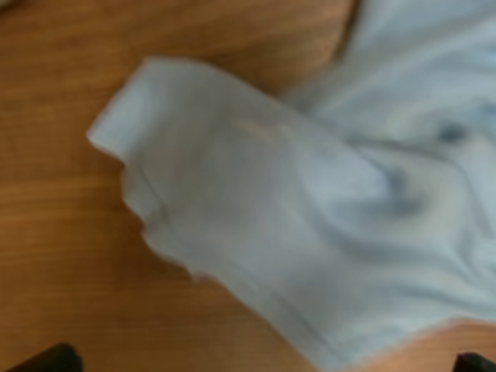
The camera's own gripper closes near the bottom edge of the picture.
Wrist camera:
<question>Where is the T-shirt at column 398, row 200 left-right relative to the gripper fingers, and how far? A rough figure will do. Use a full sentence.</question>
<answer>Relative to the jaws, the side-to-side position of the T-shirt at column 398, row 200 is 6cm to the right.</answer>
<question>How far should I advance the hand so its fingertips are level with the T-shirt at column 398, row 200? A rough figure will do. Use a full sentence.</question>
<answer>The fingertips would draw even with the T-shirt at column 398, row 200 after a forward move of 10cm.</answer>
